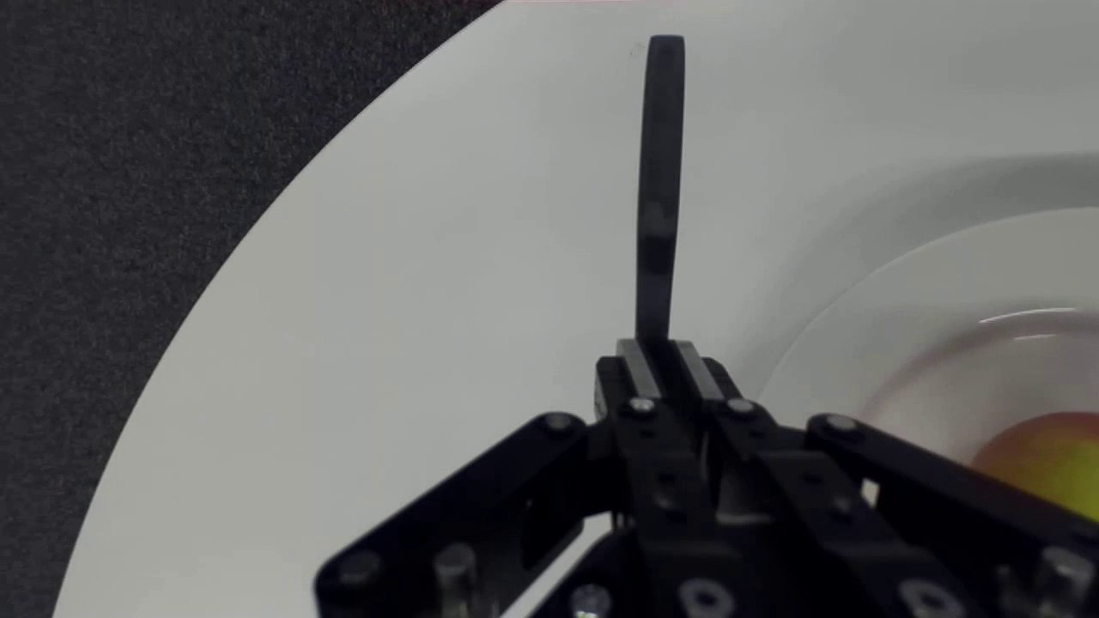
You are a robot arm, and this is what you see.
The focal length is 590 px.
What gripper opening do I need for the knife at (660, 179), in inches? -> 0.5 inches.
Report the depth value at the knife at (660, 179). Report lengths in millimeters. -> 162 millimeters.
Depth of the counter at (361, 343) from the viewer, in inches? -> 12.7 inches.
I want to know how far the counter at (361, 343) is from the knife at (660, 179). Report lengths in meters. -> 0.214 meters.
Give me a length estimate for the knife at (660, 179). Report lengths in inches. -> 3.3 inches.
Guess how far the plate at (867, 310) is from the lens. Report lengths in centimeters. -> 24.0 centimeters.
